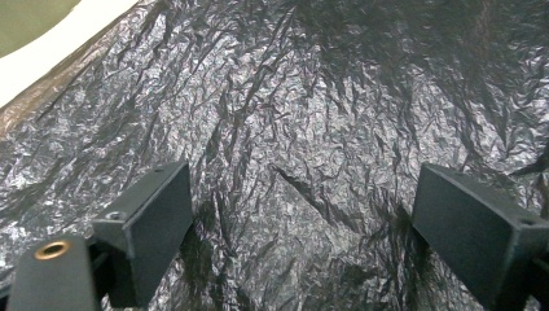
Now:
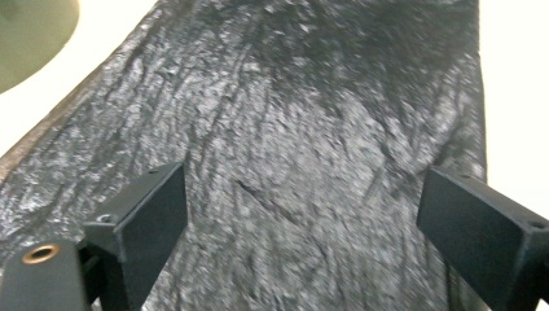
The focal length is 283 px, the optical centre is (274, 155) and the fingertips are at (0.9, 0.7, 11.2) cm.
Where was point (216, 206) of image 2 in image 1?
[250, 200]
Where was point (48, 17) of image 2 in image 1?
out of view
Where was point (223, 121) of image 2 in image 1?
[260, 94]
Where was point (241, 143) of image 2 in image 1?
[282, 122]
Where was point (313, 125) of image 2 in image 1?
[374, 105]
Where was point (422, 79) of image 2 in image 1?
[512, 57]
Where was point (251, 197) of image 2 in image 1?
[295, 191]
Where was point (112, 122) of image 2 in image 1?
[125, 87]
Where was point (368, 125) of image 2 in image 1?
[444, 109]
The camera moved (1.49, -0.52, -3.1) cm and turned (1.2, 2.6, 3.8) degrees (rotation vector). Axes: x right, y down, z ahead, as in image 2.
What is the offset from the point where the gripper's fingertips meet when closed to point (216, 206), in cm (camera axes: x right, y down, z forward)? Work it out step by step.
Same point in image 1: (250, 200)
Lens distortion: small
Without the rotation = (250, 200) rotated by (-1.2, -2.6, -3.8) degrees = (240, 208)
Shift in x = 240 - 216 = 24 px
Pixels from centre = 240 - 274 = -34 px
Depth = (focal length * move right - pixels from centre * move ahead) / shift = (283 * 1.49 - (-34) * (-3.1)) / 24 = (421.67 - 105.4) / 24 = 316.27 / 24 = 13.2 cm
Right of the camera = (x - centre x) * depth / focal length = (216 - 274) * 13.2 / 283 = -2.7 cm
Down from the camera = (y - centre y) * depth / focal length = (206 - 155) * 13.2 / 283 = 2.4 cm
From the fingertips = (right, down, depth) - fingertips = (-2.7, 2.4, 13.2) - (0.9, 0.7, 11.2) = (-3.6, 1.7, 2.0) cm
Between the fingers? no
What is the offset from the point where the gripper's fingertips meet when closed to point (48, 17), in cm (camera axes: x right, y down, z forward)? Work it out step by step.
Same point in image 1: out of view, so can't triangulate
Depth by eye ~ 18.1 cm
Right of the camera ~ -14.6 cm
Down from the camera ~ -8.9 cm
From the fingertips = (right, down, depth) - fingertips = (-14.6, -8.9, 18.1) - (0.9, 0.7, 11.2) = (-15.5, -9.6, 6.9) cm
Between the fingers? no
